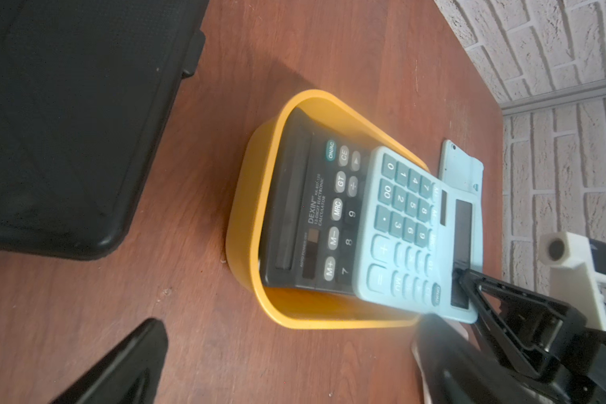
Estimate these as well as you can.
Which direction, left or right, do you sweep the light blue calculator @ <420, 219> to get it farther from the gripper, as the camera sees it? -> right
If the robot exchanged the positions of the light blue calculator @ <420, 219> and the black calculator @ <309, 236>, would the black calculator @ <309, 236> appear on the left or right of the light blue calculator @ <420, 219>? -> right
